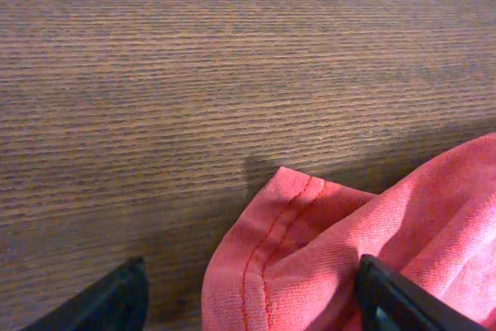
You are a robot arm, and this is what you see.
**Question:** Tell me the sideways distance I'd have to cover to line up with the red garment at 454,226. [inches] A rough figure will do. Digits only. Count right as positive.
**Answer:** 3

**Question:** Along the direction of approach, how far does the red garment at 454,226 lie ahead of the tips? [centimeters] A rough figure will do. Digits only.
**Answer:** 1

